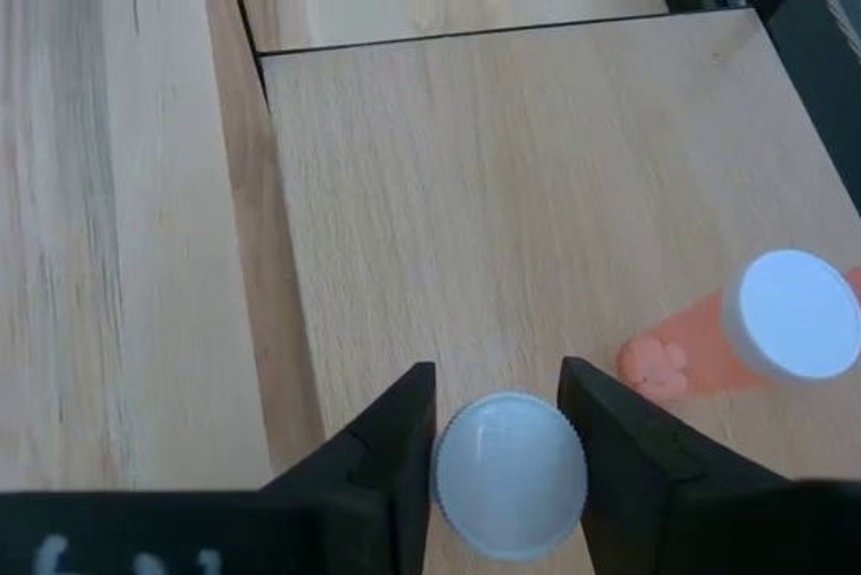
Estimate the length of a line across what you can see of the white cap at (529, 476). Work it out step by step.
Physical size ≈ 2.5 cm
Edge pixels: (434, 476), (586, 476)
Apparent size = 586 - 434 = 152 px
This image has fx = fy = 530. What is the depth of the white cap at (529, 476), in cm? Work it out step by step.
Distance = focal length · physical size / apparent size = 530 · 2.5 / 152 = 8.7 cm
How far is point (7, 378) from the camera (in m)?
0.179
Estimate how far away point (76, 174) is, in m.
0.206
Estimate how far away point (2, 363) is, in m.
0.181
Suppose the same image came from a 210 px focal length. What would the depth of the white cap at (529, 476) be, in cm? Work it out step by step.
Distance = focal length · physical size / apparent size = 210 · 2.5 / 152 = 3.5 cm
